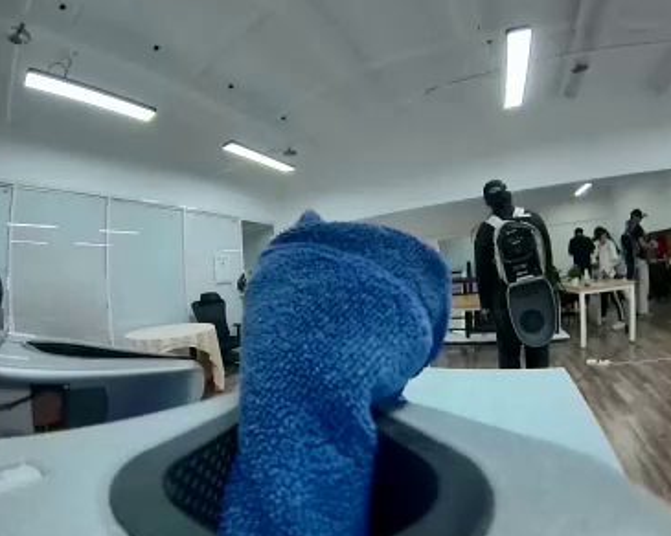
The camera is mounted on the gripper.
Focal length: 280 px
(1) So how far away from us is pixel (313, 65) in this picture? [cm] A rough figure will do.
Solution: Looks like 274 centimetres.
(2) How far into the scene is pixel (462, 83), counting from the camera? [cm] A rough figure will do.
Solution: Approximately 306 centimetres.
(3) Give the depth of pixel (511, 55) relative to the camera. [cm] A rough figure will do.
Solution: Looks like 169 centimetres.
(4) What distance separates pixel (313, 65) from pixel (203, 133)? [cm] A rough figure will do.
Solution: Around 187 centimetres, point to point.
(5) What distance separates pixel (488, 355) from the camera? [cm] A rough figure will do.
Solution: That's 313 centimetres.
